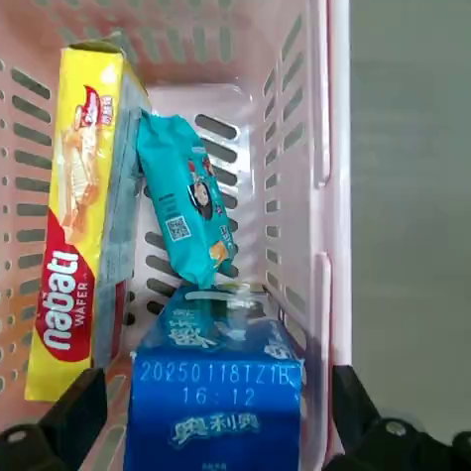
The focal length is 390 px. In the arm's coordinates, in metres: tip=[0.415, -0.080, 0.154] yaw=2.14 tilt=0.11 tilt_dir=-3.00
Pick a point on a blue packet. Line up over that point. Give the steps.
Blue packet: pixel (214, 387)
Where the gripper would land: (222, 369)
Error right in the picture: about -0.001 m
Error up in the picture: about 0.003 m
Picture right, in the arm's axes = (cos(yaw), sin(yaw)) = (cos(2.14), sin(2.14)) = (-0.539, 0.842)
Picture up, in the arm's axes = (-sin(yaw), cos(yaw)) = (-0.842, -0.539)
Move = error right * picture right + error up * picture up = -0.001 * (-0.539, 0.842) + 0.003 * (-0.842, -0.539) = (-0.002, -0.002) m
New position = tip + move = (0.415, -0.080) + (-0.002, -0.002) = (0.413, -0.082) m
Distance to move = sqrt((-0.002)^2 + (-0.002)^2) = 0.003 m
Lined up before the move (within 0.02 m)? 0.003 < 0.02, so yes
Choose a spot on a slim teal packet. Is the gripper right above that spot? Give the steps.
Slim teal packet: pixel (187, 207)
Where the gripper would land: (222, 369)
Error right in the picture: about -0.024 m
Error up in the picture: about 0.071 m
Picture right, in the arm's axes = (cos(yaw), sin(yaw)) = (cos(2.14), sin(2.14)) = (-0.539, 0.842)
Picture up, in the arm's axes = (-sin(yaw), cos(yaw)) = (-0.842, -0.539)
Move = error right * picture right + error up * picture up = -0.024 * (-0.539, 0.842) + 0.071 * (-0.842, -0.539) = (-0.047, -0.058) m
New position = tip + move = (0.415, -0.080) + (-0.047, -0.058) = (0.368, -0.138) m
Distance to move = sqrt((-0.047)^2 + (-0.058)^2) = 0.075 m
Lined up (within 0.02 m)? 0.075 >= 0.02, so no
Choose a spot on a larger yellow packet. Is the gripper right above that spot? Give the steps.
Larger yellow packet: pixel (78, 214)
Where the gripper would land: (222, 369)
Error right in the picture: about -0.076 m
Error up in the picture: about 0.064 m
Picture right, in the arm's axes = (cos(yaw), sin(yaw)) = (cos(2.14), sin(2.14)) = (-0.539, 0.842)
Picture up, in the arm's axes = (-sin(yaw), cos(yaw)) = (-0.842, -0.539)
Move = error right * picture right + error up * picture up = -0.076 * (-0.539, 0.842) + 0.064 * (-0.842, -0.539) = (-0.013, -0.098) m
New position = tip + move = (0.415, -0.080) + (-0.013, -0.098) = (0.402, -0.178) m
Distance to move = sqrt((-0.013)^2 + (-0.098)^2) = 0.099 m
Lined up (within 0.02 m)? 0.099 >= 0.02, so no
